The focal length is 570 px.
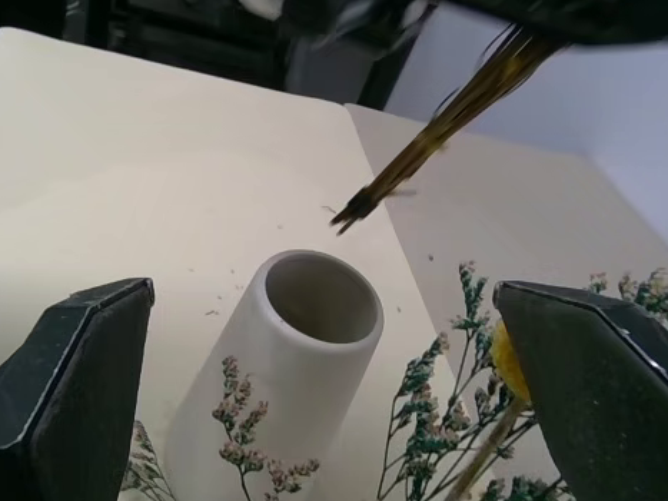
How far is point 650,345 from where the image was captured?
0.241 ft

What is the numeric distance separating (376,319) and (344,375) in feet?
0.091

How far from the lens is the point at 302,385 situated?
217 mm

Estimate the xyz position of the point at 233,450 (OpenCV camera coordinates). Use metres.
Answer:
(-0.042, 0.084, 0.235)

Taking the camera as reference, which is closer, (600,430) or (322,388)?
(600,430)

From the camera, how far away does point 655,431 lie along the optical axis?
0.227ft

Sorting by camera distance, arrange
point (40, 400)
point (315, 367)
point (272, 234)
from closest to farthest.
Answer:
point (40, 400), point (315, 367), point (272, 234)

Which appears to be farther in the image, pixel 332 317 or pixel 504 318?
pixel 332 317

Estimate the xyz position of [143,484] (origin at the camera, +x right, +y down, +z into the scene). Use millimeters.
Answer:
(-97, 119, 279)

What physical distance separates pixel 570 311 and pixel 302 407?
15.3 centimetres

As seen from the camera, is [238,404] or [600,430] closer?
[600,430]

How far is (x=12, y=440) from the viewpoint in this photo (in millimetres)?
55

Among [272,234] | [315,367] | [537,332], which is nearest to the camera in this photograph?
[537,332]

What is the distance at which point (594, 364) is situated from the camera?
0.080m

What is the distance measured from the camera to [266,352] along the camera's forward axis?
0.716ft

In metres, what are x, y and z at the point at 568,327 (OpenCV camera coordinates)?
(0.034, 0.011, 0.086)

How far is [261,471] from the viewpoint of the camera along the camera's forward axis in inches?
9.39

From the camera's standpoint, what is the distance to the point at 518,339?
0.102 meters

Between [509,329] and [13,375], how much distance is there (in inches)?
3.20

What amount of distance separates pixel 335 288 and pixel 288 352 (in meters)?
0.044

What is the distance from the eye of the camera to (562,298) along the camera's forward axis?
3.46 inches

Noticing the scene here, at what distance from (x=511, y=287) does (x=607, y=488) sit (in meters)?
0.038
